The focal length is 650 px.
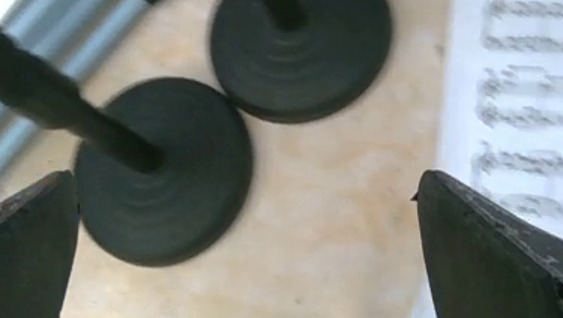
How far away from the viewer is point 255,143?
0.367 metres

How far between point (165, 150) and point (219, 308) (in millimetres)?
89

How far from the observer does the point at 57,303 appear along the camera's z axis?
13.4cm

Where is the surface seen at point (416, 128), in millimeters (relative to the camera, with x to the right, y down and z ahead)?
(71, -17, 345)

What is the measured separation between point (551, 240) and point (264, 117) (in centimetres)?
26.3

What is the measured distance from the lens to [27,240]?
114mm

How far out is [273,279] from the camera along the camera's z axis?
0.343 metres

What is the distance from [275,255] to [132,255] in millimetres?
78

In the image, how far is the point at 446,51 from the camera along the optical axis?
350 millimetres

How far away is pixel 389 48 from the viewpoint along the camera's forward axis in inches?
14.07

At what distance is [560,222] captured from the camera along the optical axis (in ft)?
1.025

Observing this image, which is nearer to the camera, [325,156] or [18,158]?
[325,156]

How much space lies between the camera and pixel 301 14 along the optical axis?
35.2 cm

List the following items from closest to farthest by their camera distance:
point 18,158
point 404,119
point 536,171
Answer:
point 536,171, point 404,119, point 18,158

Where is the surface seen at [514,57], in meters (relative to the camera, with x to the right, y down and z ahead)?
(0.122, -0.054, 0.340)

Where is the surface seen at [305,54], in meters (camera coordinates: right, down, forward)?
(0.013, -0.058, 0.354)

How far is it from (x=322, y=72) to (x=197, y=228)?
106 mm

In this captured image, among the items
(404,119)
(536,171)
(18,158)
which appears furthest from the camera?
(18,158)

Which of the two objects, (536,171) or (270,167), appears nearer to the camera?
(536,171)

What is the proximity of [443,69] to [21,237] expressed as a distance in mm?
280

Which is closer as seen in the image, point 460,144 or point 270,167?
point 460,144

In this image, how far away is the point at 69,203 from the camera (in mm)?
141

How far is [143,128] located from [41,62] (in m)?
0.125
